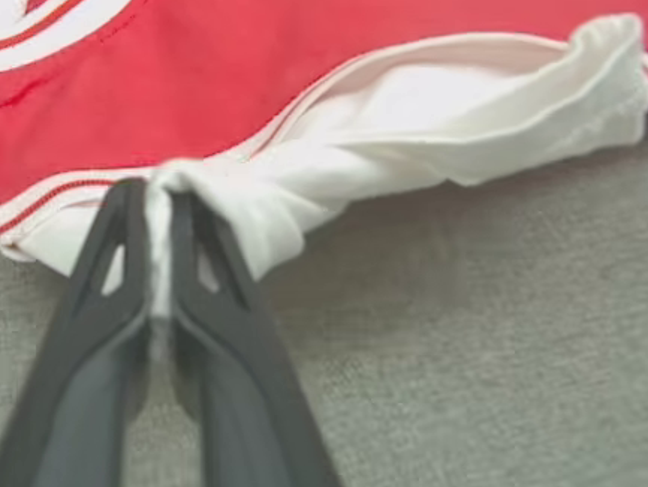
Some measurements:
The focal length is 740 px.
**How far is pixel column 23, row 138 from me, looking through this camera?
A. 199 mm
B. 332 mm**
A

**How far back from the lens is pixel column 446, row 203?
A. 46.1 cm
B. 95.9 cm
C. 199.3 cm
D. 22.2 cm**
D

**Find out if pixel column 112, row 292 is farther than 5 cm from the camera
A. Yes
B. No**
A

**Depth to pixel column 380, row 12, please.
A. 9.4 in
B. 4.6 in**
A

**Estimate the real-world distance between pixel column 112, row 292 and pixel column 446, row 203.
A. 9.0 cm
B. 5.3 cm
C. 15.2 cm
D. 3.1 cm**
C

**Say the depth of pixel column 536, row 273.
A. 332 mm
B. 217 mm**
B

